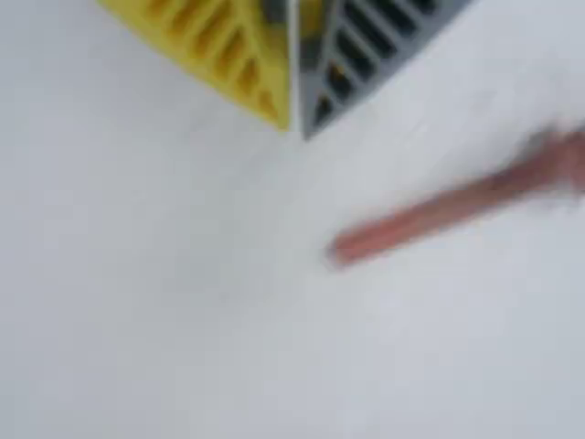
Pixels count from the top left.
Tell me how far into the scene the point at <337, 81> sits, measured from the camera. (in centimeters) Close to 9.9 centimeters.
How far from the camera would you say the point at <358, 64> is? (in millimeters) Depth: 89 millimeters.
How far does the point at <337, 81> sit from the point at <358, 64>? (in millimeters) It's about 11 millimeters.
